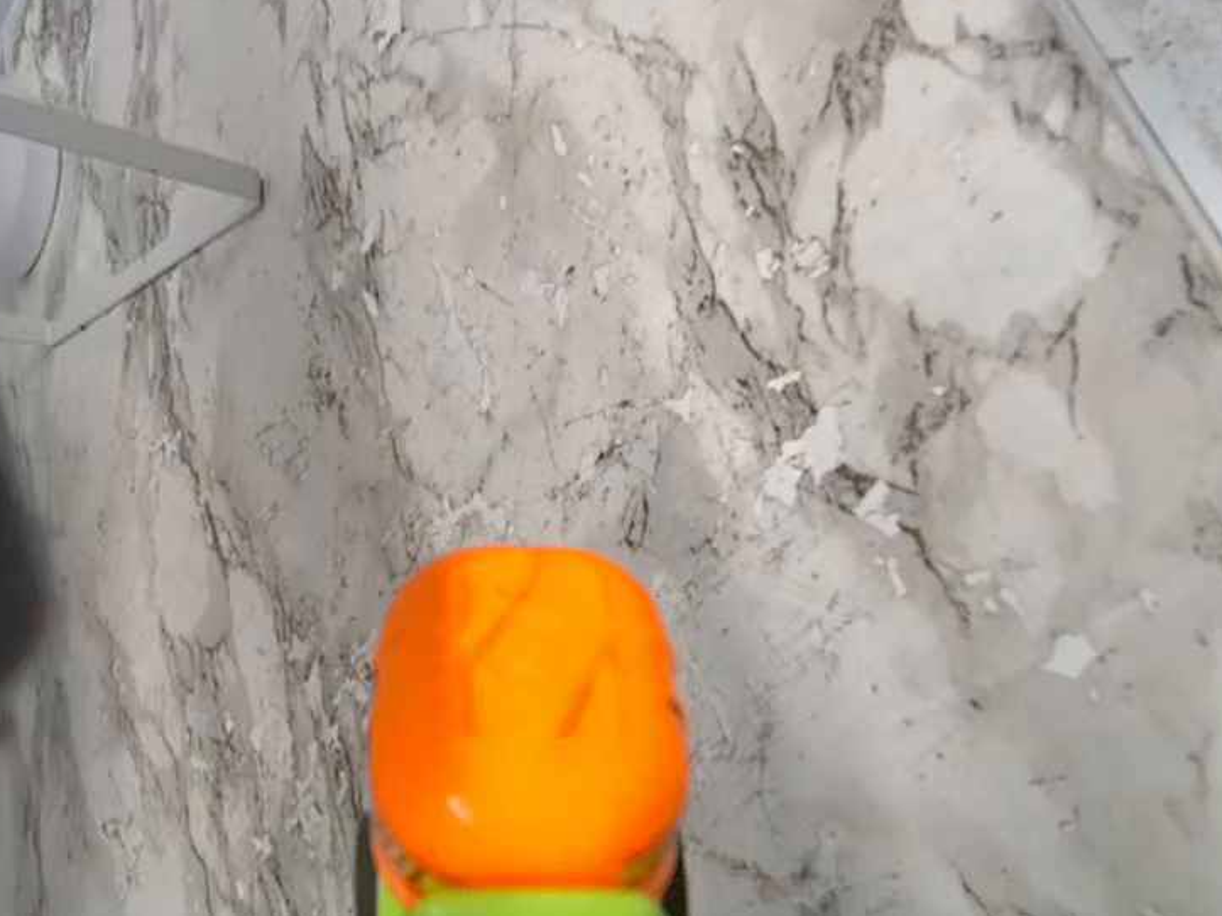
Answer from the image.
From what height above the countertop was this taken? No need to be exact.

20 cm.

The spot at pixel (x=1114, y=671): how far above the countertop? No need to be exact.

0 cm.

